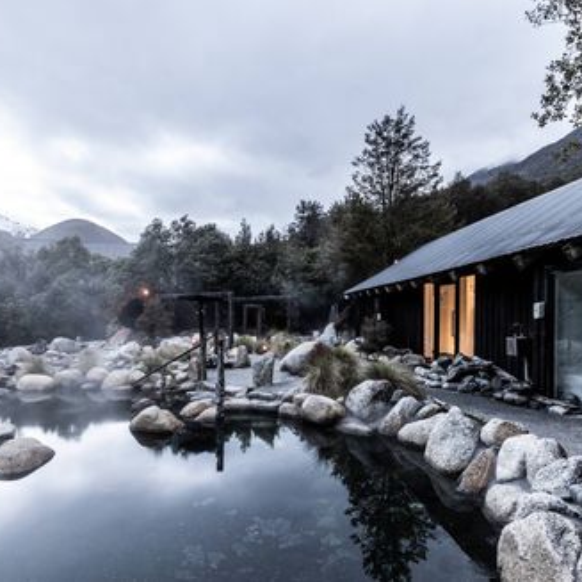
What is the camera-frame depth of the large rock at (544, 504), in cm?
253.1
